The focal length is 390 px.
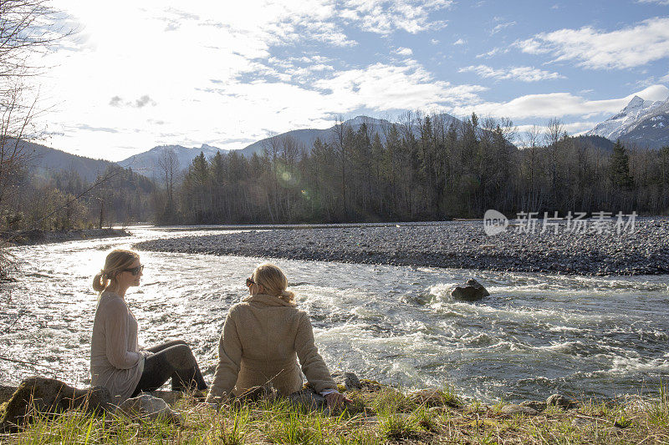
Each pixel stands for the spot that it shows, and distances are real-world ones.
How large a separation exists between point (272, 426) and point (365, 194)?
183 feet

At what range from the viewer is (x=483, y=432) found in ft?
8.89

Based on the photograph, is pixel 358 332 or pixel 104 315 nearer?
pixel 104 315

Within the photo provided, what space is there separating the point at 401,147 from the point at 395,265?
153ft

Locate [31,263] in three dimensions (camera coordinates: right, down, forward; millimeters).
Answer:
(-13911, 1880, 18125)

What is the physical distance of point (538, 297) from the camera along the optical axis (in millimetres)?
9883

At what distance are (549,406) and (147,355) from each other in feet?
12.9

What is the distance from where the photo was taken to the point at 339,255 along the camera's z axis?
18609 mm

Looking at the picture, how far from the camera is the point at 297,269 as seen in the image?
1571 centimetres

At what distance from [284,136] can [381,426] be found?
74.8 metres

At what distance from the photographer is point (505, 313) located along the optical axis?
27.6ft

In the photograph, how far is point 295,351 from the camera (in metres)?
3.31

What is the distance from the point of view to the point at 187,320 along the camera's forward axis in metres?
8.48

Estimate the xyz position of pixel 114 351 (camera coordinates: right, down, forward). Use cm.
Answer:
(-181, 107, 326)

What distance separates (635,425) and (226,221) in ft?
229

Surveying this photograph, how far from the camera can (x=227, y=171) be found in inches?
2970

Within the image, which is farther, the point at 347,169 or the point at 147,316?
the point at 347,169

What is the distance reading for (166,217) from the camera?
76938mm

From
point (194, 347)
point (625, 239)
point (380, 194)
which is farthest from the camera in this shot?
point (380, 194)

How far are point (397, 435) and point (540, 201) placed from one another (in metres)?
60.6

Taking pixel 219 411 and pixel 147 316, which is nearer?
pixel 219 411

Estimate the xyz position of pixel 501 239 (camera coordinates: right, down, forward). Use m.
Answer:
(8.51, 0.85, 20.16)

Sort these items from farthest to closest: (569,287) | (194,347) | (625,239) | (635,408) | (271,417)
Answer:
1. (625,239)
2. (569,287)
3. (194,347)
4. (635,408)
5. (271,417)
